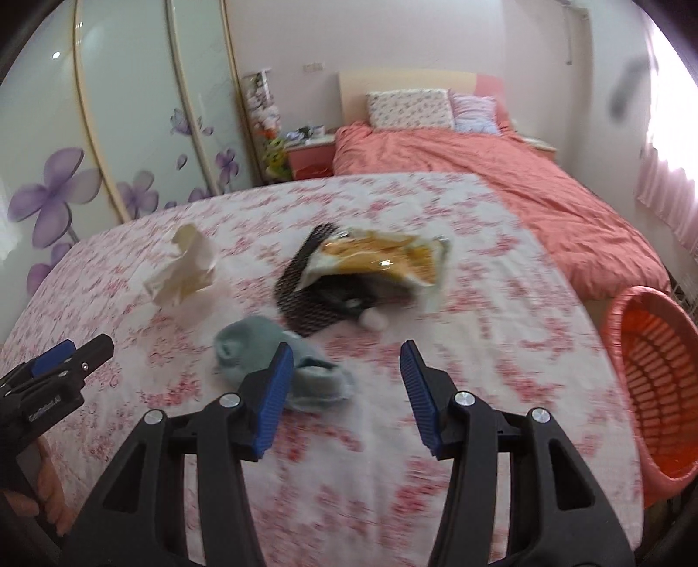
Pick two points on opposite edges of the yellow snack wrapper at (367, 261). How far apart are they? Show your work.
True size ≈ 11.1 cm
Edge pixels: (313, 252), (443, 276)
Size in the image = √((443 - 313)² + (276 - 252)²) = 132 px
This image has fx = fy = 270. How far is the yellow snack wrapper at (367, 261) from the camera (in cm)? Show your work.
Depth = focal length · true size / size in the image = 270 · 11.1 / 132 = 22.7 cm
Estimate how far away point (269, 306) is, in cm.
23.5
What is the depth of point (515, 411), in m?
0.14
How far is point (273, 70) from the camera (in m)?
1.71
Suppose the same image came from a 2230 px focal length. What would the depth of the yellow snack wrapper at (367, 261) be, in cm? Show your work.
Depth = focal length · true size / size in the image = 2230 · 11.1 / 132 = 187.5 cm
